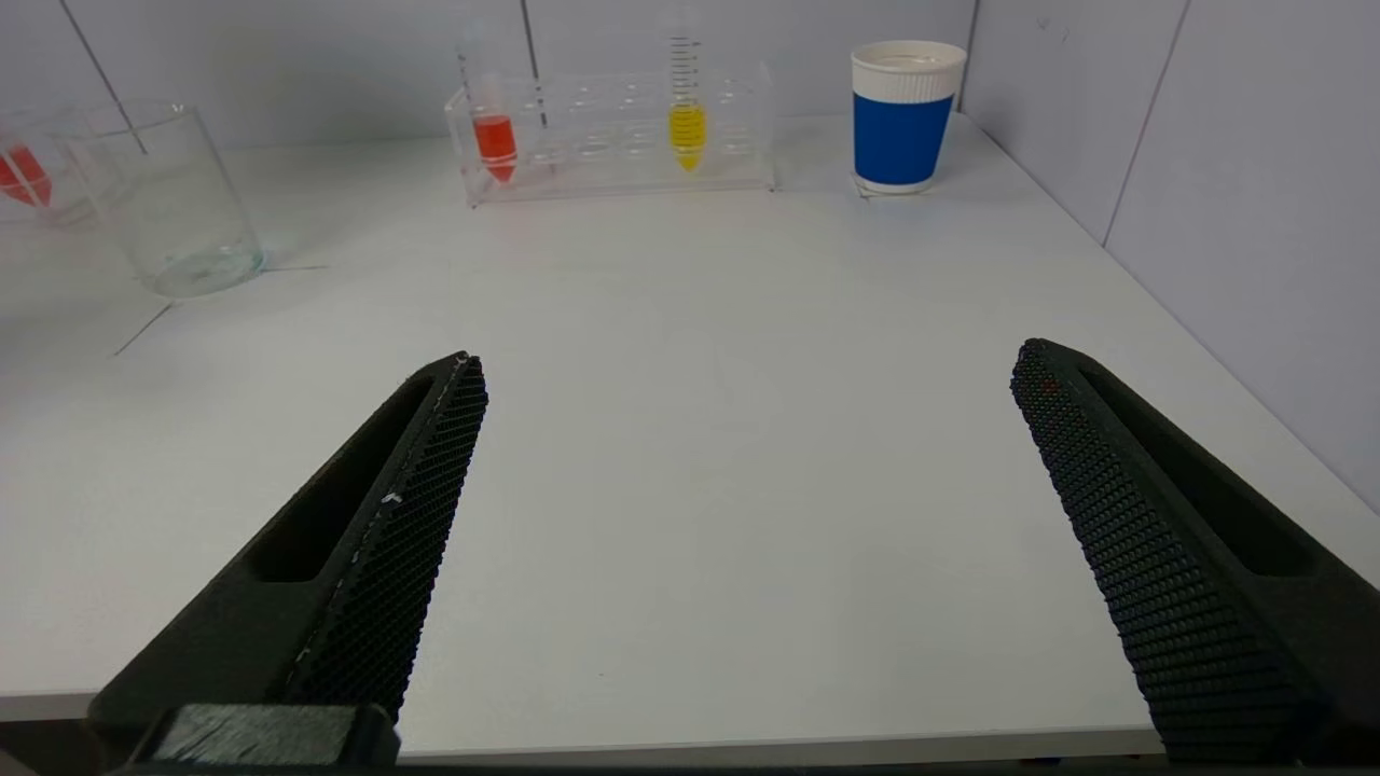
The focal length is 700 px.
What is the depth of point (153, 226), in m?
0.421
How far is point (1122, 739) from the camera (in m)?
0.212
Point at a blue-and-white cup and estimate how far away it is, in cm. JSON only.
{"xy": [908, 71], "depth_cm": 45.5}
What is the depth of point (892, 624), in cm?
24.3
